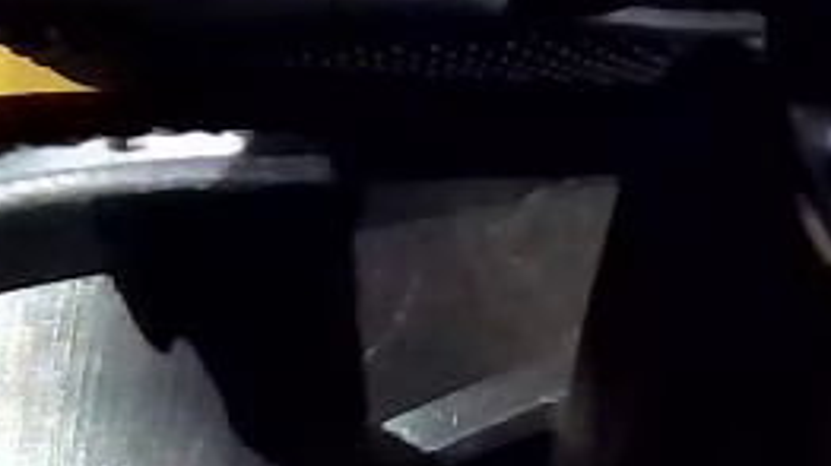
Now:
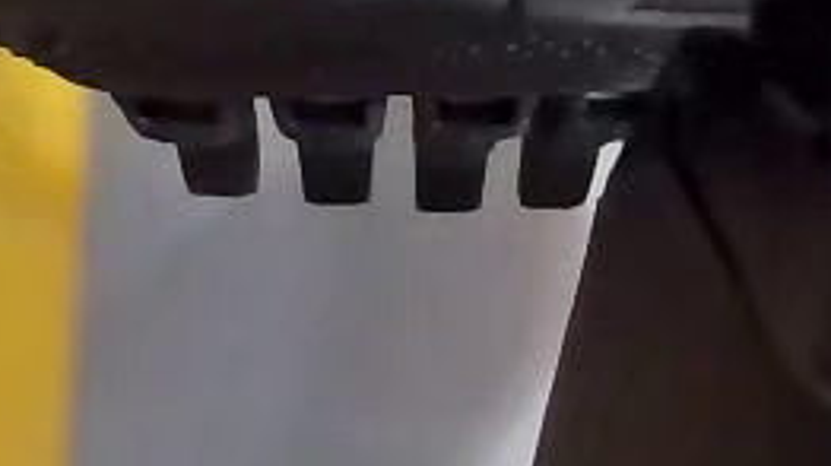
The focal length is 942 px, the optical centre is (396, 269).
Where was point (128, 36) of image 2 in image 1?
on the gripper
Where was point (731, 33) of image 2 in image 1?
on the gripper
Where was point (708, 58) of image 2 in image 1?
on the gripper
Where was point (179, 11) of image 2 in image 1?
on the gripper
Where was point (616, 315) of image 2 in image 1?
on the gripper
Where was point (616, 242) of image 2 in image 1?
on the gripper
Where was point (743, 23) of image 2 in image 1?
on the gripper
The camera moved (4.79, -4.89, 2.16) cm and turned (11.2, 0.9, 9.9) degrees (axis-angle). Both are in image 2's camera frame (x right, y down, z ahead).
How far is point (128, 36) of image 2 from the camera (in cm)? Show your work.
In image 1: it moves with the camera, so can't triangulate
Estimated depth ≈ 7.2 cm
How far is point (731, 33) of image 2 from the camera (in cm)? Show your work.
In image 1: it moves with the camera, so can't triangulate
Estimated depth ≈ 6.2 cm
